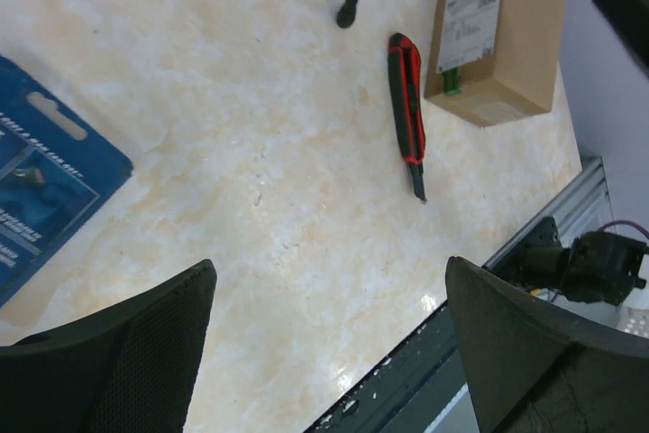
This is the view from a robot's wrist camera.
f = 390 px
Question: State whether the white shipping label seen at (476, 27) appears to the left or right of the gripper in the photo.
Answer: right

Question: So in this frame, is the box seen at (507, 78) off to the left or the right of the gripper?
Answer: right

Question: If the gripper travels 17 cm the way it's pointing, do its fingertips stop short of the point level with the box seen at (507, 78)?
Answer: yes

